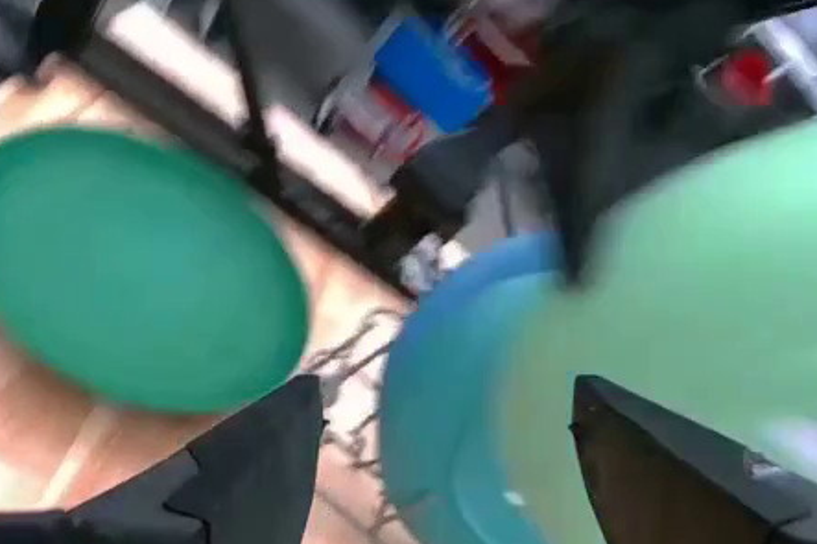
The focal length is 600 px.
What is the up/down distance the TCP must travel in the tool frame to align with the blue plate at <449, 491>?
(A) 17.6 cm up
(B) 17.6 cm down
(B) 17.6 cm down
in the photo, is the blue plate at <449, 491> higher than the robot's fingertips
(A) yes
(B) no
(B) no
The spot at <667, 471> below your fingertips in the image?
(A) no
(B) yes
(B) yes
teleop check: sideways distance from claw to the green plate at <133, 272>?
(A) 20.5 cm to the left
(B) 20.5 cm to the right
(A) 20.5 cm to the left
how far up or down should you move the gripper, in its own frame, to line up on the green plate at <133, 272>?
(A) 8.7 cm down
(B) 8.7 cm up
(A) 8.7 cm down
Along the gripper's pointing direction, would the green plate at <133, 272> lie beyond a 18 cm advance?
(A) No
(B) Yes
(B) Yes
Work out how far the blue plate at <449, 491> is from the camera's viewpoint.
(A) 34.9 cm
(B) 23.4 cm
(A) 34.9 cm
